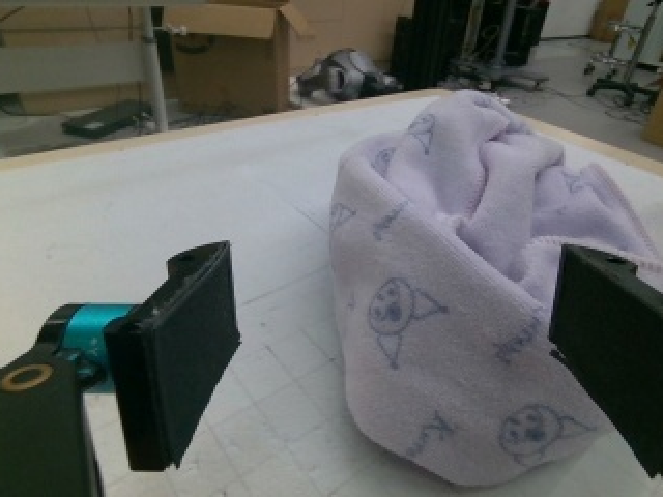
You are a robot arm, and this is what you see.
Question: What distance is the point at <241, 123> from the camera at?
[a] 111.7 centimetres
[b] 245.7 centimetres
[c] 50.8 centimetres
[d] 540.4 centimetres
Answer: [c] 50.8 centimetres

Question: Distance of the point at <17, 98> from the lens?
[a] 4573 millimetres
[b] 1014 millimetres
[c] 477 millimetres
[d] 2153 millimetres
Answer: [d] 2153 millimetres

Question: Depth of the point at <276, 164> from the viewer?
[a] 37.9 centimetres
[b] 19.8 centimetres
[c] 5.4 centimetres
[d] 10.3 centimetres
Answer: [a] 37.9 centimetres

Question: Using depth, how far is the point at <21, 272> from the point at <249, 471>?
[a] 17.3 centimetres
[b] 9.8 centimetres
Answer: [a] 17.3 centimetres

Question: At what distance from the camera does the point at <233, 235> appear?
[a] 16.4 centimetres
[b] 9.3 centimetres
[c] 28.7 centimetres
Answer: [c] 28.7 centimetres

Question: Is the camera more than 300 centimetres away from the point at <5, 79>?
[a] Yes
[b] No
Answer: [b] No

